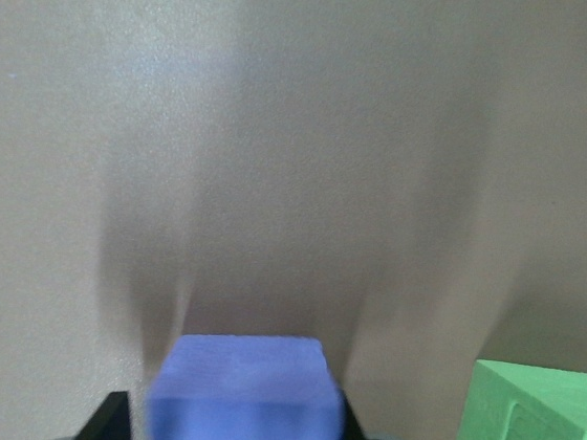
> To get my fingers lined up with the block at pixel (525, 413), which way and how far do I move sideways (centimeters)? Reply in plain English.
The TCP must translate sideways to align with the block at pixel (525, 413), by 11.3 centimeters right.
